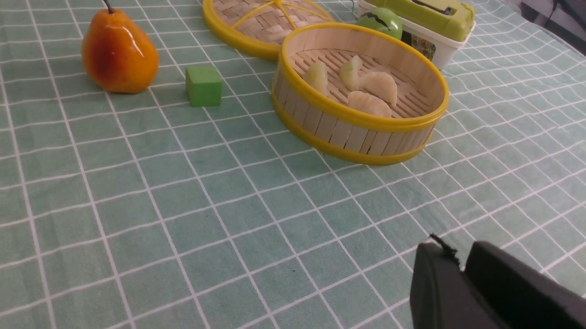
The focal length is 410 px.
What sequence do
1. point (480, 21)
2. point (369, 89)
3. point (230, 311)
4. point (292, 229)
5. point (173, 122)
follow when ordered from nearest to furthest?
point (230, 311) < point (292, 229) < point (173, 122) < point (369, 89) < point (480, 21)

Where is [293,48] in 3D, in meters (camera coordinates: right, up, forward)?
(-0.004, 0.169, 0.576)

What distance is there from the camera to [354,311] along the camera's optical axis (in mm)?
362

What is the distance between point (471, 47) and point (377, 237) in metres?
0.648

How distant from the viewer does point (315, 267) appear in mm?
386

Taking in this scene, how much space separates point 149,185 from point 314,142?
0.198 m

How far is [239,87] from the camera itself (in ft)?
1.875

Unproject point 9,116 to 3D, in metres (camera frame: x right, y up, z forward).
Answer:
(-0.300, 0.056, 0.435)

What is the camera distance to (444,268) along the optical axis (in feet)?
0.325

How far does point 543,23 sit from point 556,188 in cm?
76.7

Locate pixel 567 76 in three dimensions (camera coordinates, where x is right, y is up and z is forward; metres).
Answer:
(0.593, 0.206, 0.909)

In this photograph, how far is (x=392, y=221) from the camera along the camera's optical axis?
1.489 ft

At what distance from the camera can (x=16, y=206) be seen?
36.0cm

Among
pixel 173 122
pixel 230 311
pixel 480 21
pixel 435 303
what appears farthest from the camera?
pixel 480 21

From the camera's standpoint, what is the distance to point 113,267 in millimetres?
341

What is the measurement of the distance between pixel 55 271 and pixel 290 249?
0.196 m

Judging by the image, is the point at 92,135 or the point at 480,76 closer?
the point at 92,135

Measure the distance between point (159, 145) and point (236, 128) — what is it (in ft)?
0.316

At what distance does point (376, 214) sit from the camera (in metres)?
0.456

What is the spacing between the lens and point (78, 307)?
311mm

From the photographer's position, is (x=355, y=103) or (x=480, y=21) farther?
(x=480, y=21)

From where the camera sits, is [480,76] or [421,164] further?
[480,76]

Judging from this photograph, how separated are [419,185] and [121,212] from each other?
1.109 ft
